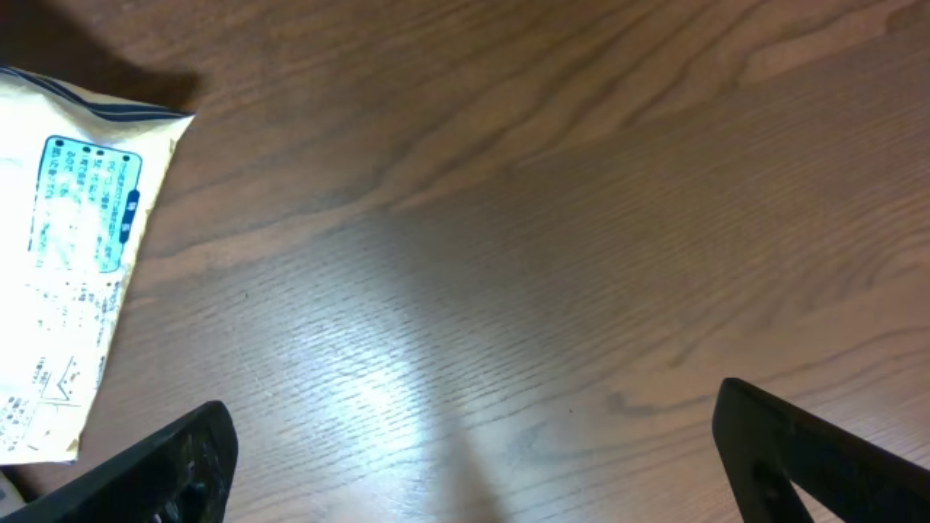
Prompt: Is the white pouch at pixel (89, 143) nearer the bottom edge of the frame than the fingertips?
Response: No.

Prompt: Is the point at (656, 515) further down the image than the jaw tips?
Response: Yes.

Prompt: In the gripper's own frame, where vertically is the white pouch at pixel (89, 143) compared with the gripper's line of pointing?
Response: 0.034 metres up.

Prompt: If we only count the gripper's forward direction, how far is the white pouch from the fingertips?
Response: About 0.125 metres.

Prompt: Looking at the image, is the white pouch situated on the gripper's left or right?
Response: Left.

